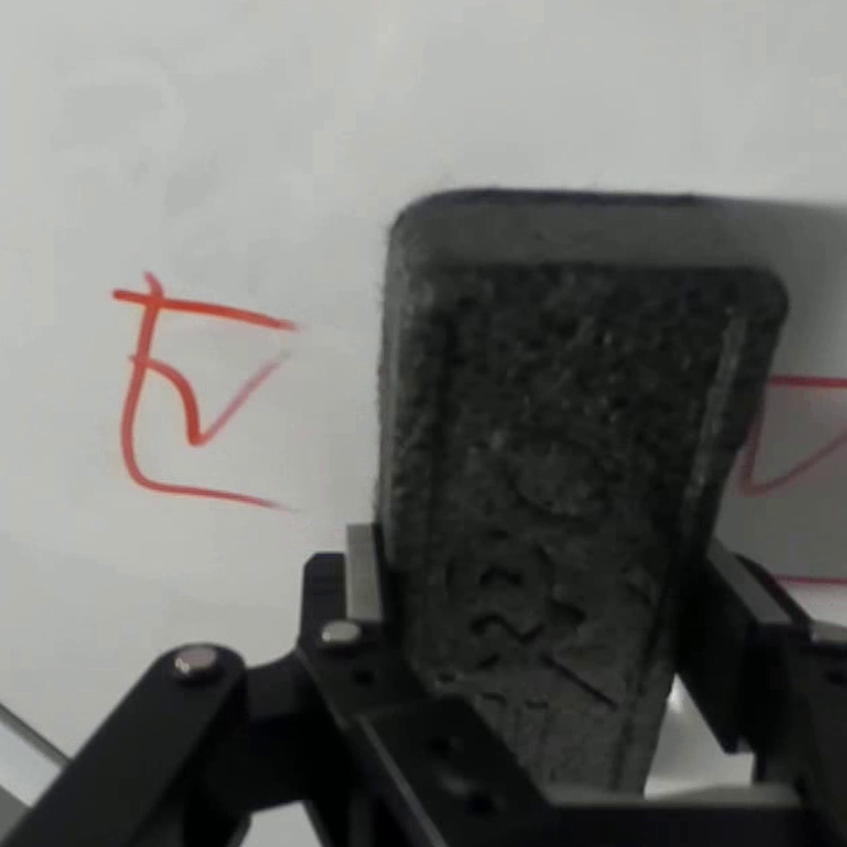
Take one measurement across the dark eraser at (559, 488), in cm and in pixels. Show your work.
Physical span ≈ 5.0 cm
Opposite edges: (379, 478), (719, 497)
Span in the image = sqrt((719 - 379)^2 + (497 - 478)^2) = 341 px
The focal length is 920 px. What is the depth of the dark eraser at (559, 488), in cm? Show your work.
Distance = focal length * physical span / span in the image = 920 * 5.0 / 341 = 13.5 cm
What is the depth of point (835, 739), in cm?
9.8
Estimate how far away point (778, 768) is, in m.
0.116
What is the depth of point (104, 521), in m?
0.198
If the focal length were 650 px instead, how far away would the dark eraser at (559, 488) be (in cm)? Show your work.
Distance = focal length * physical span / span in the image = 650 * 5.0 / 341 = 9.5 cm
